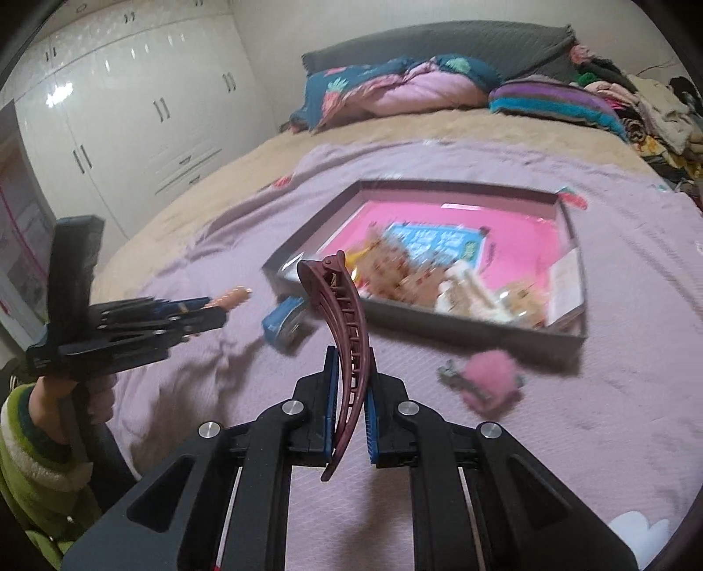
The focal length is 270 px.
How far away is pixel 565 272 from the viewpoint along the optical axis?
17.4cm

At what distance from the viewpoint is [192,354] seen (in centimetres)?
26.3

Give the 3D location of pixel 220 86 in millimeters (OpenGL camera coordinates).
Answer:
(-1226, 1927, -1818)

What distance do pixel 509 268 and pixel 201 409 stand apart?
0.327m

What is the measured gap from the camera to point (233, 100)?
2003 mm

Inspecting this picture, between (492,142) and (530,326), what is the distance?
529 millimetres

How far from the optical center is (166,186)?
1724 millimetres

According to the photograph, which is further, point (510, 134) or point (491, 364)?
point (510, 134)

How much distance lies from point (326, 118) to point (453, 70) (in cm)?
66.9

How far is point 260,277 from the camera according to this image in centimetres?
33.7

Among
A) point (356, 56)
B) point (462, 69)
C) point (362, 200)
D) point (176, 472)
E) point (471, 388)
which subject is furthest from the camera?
point (356, 56)

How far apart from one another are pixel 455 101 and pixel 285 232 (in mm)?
1107

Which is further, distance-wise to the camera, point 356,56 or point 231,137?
point 231,137

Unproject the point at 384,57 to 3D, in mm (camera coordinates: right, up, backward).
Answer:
(263, 1709, -1440)

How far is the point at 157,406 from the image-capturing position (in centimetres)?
21.9

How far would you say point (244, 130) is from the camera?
222.2 cm

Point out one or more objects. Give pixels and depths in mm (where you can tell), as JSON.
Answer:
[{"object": "tan blanket", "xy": [351, 131]}, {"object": "grey headboard", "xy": [439, 42]}, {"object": "maroon hair clip", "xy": [340, 330], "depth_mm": 114}]

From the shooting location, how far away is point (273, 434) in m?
0.062
